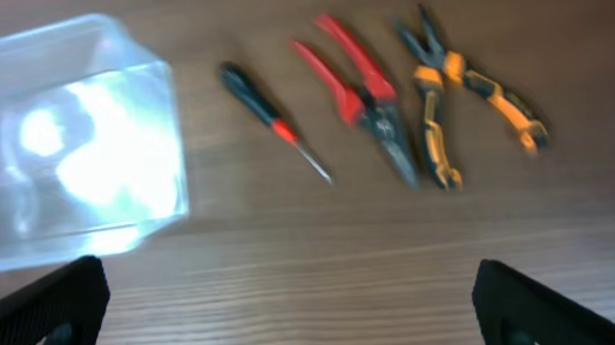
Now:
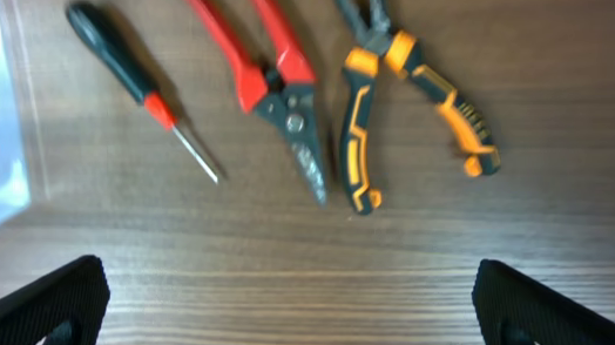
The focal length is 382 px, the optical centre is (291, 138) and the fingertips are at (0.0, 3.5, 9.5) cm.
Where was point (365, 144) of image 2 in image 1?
[440, 136]
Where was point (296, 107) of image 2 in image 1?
[382, 113]
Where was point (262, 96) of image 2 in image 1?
[357, 109]
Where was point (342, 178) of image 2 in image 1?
[425, 163]
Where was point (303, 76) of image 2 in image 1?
[385, 91]
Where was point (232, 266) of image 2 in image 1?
[345, 250]
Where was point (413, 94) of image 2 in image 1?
[470, 95]
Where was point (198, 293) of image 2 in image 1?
[318, 278]
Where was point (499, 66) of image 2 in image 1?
[529, 67]
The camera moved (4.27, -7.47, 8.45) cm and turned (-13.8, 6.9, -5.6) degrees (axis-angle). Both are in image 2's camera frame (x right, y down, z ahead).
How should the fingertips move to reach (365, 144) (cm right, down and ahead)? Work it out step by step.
Match in image 1: (440, 136)
Lens distortion: small
Corrected for the turn = (440, 136) rotated by (13.8, -6.9, 5.6) degrees = (396, 56)
Disparity in y = 56 - 144 = -88 px
Pixels from centre = 56 - 138 = -82 px
Depth = (focal length * move down - pixels from centre * move ahead) / disparity = (382 * (-7.47) - (-82) * 8.45) / (-88) = (-2853.54 - (-692.9)) / (-88) = -2160.64 / (-88) = 24.6 cm
Right of the camera = (x - centre x) * depth / focal length = (365 - 291) * 24.6 / 382 = 4.8 cm
Down from the camera = (y - centre y) * depth / focal length = (144 - 138) * 24.6 / 382 = 0.4 cm
From the fingertips = (right, down, depth) - fingertips = (4.8, 0.4, 24.6) - (0.0, 3.5, 9.5) = (4.8, -3.1, 15.1) cm
Would the fingertips close on that exact spot? no
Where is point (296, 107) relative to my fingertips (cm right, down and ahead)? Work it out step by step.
Match in image 1: (382, 113)
Lens distortion: small
Corrected for the turn = (382, 113) rotated by (13.8, -6.9, 5.6) degrees = (344, 26)
Disparity in y = 26 - 107 = -81 px
Pixels from centre = 26 - 138 = -112 px
Depth = (focal length * move down - pixels from centre * move ahead) / disparity = (382 * (-7.47) - (-112) * 8.45) / (-81) = (-2853.54 - (-946.4)) / (-81) = -1907.14 / (-81) = 23.5 cm
Right of the camera = (x - centre x) * depth / focal length = (296 - 291) * 23.5 / 382 = 0.3 cm
Down from the camera = (y - centre y) * depth / focal length = (107 - 138) * 23.5 / 382 = -1.9 cm
From the fingertips = (right, down, depth) - fingertips = (0.3, -1.9, 23.5) - (0.0, 3.5, 9.5) = (0.3, -5.4, 14.0) cm
Would the fingertips close on that exact spot? no
